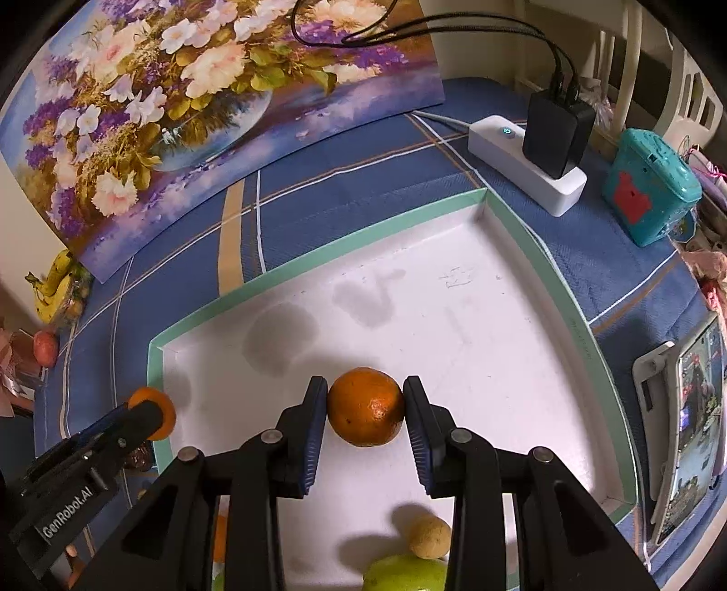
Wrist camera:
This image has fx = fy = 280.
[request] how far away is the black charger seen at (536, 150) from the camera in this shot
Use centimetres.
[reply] It's about 15.8 cm away.
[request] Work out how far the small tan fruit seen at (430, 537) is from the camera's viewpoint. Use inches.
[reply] It's 4.0 in away.
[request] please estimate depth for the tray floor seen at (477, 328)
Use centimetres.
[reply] 15.9 cm from the camera.
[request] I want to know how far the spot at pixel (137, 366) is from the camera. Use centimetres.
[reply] The camera is 21.7 cm from the spot at pixel (137, 366).
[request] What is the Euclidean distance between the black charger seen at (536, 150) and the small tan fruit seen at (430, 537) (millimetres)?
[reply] Straight line: 265 mm.
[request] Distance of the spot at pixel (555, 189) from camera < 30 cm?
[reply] yes
